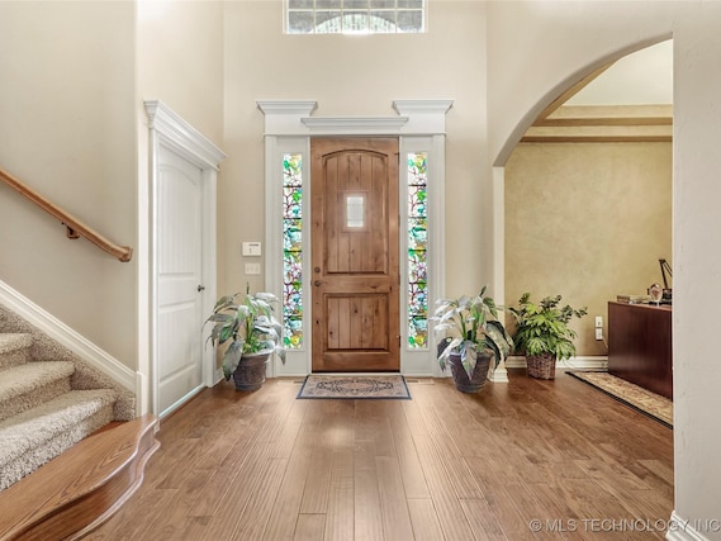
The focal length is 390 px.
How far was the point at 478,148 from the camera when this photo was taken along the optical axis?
3846 mm

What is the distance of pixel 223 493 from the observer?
70.2 inches

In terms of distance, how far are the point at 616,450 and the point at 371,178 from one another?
9.39ft

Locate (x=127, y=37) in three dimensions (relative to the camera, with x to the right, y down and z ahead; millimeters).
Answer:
(-1393, -1393, 2306)

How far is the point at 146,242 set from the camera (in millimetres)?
2408

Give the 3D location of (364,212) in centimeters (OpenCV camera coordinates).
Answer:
(4, -58, 385)

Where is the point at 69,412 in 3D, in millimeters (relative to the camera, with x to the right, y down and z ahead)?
(-1488, 724, 1967)

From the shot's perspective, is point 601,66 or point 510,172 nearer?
point 601,66

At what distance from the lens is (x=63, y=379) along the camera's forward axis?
223 cm

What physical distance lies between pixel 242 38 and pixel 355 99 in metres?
1.26

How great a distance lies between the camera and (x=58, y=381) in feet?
7.19

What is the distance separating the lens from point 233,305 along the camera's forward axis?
10.9 feet

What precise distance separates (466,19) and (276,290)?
10.7 ft

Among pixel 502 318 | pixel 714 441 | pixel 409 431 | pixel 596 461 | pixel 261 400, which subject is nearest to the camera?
pixel 714 441

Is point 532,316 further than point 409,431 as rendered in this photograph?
Yes

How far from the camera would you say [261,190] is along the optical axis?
3.81 meters

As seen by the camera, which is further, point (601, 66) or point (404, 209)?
point (404, 209)

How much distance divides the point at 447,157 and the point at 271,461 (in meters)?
3.08

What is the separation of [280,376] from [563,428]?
2.42 metres

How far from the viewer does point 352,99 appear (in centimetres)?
383

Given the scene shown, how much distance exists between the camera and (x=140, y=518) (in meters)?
1.60

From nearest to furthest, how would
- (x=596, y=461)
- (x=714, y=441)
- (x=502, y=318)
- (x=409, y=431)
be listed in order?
1. (x=714, y=441)
2. (x=596, y=461)
3. (x=409, y=431)
4. (x=502, y=318)

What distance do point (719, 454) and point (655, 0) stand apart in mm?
1726
